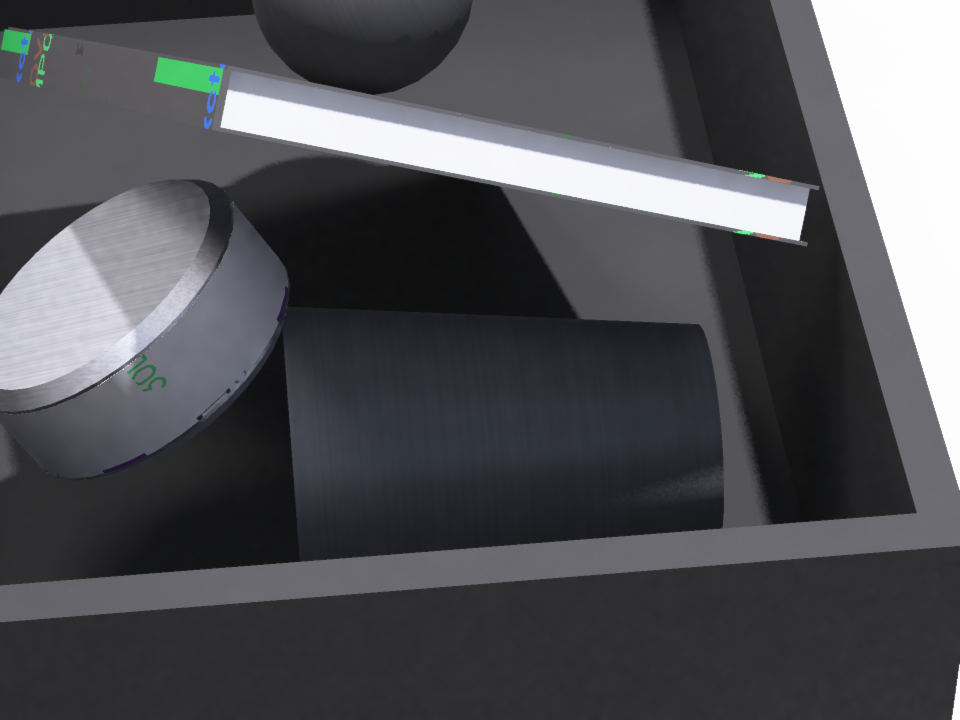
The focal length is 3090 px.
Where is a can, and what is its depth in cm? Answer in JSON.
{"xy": [136, 329], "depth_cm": 78.4}
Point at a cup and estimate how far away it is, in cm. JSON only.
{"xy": [496, 430], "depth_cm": 80.3}
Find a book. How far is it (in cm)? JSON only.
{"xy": [408, 135], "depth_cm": 74.4}
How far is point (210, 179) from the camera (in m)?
0.999
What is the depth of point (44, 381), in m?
0.791
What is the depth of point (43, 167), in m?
1.005
